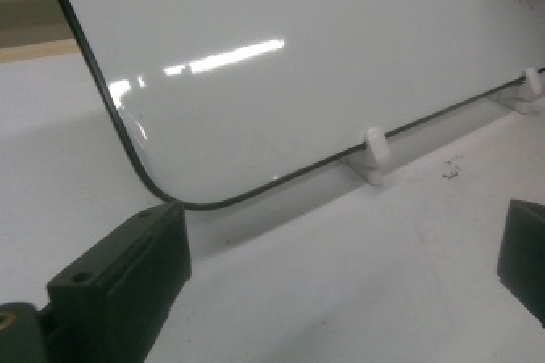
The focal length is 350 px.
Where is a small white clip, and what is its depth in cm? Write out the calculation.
Pixel: (368, 162)
Edge pixels: (361, 175), (386, 139)
Size in the image = sqrt((386 - 361)^2 + (175 - 139)^2) = 44 px
True size: about 2.8 cm
Distance from the camera = focal length * true size / size in the image = 350 * 2.8 / 44 = 22.3 cm
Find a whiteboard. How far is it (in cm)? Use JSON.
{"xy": [249, 84], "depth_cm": 17.1}
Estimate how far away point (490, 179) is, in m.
0.232
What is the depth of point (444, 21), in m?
0.235
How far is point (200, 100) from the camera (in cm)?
16.1
